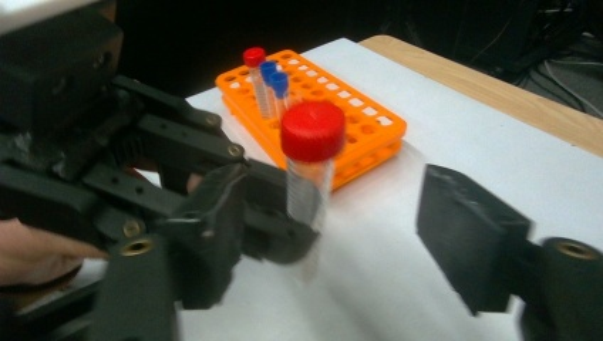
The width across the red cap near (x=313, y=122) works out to 20 millimetres.
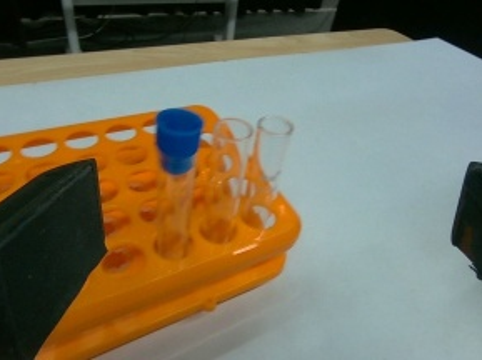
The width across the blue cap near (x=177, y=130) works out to 14 millimetres.
